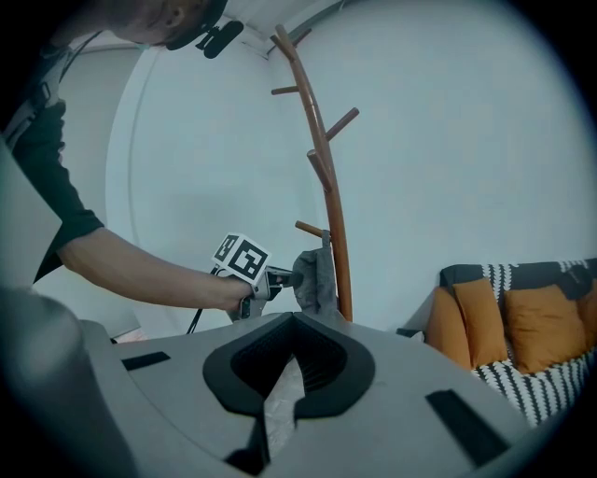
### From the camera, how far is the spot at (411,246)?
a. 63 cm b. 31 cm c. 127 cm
a

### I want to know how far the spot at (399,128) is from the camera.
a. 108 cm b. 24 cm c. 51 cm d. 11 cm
c

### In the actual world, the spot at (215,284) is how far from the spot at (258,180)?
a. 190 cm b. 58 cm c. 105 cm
b

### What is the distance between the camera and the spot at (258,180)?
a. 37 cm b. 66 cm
b

